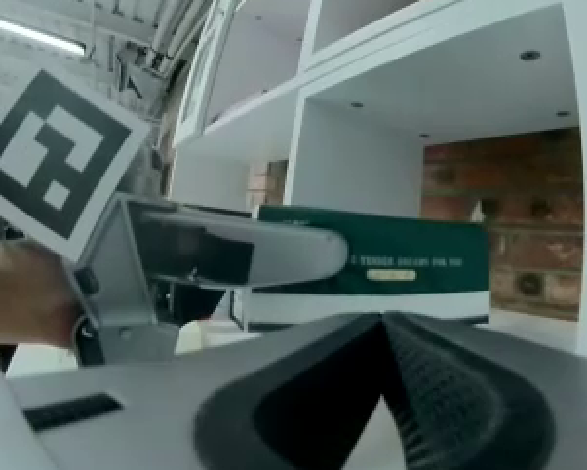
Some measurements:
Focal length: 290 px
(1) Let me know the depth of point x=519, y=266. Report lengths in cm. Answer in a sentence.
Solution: The camera is 35.8 centimetres from point x=519, y=266.
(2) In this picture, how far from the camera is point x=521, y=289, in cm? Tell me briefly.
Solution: Approximately 35.7 centimetres.
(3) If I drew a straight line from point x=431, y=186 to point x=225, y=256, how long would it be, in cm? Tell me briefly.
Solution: ~46.1 centimetres
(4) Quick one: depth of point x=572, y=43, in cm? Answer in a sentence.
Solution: The depth is 8.3 centimetres.
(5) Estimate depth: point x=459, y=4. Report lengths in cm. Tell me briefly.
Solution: Maybe 13.9 centimetres.
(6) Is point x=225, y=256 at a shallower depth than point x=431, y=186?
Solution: yep
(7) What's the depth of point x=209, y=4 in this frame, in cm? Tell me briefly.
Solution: Around 183.2 centimetres.
